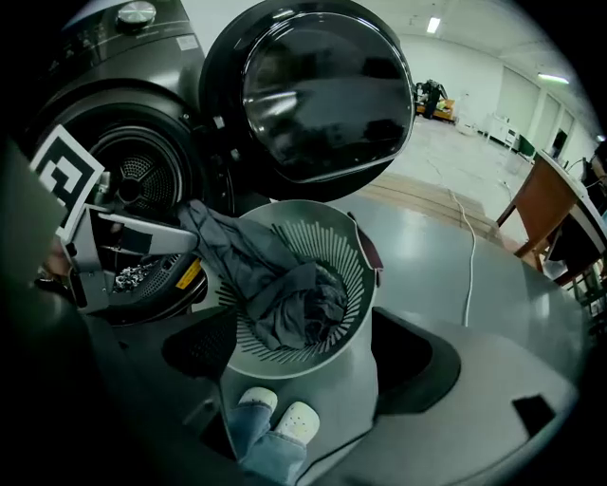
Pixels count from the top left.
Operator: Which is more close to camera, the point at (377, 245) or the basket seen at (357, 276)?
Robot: The basket seen at (357, 276).
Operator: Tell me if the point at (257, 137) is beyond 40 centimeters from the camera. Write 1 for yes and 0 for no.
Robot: 0
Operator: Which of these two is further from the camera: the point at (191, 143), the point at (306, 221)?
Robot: The point at (306, 221).
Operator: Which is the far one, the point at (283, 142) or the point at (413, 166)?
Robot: The point at (413, 166).
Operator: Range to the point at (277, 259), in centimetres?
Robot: 36.5 centimeters.
